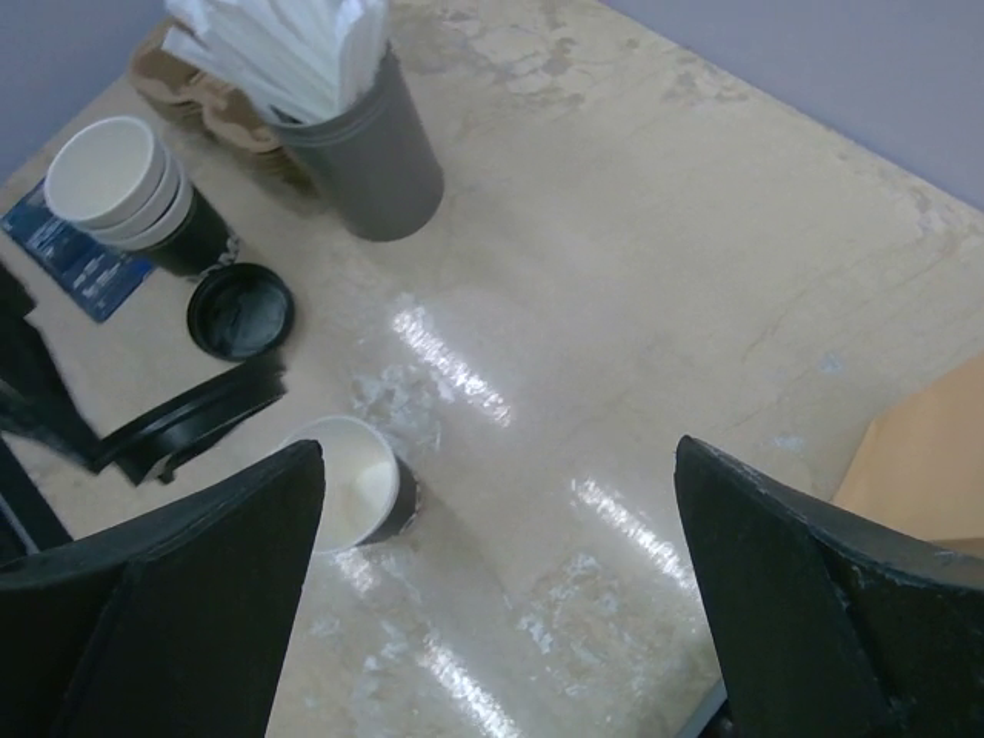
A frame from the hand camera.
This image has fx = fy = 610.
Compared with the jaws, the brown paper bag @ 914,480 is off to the right.
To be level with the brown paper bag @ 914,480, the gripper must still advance 7.8 cm.
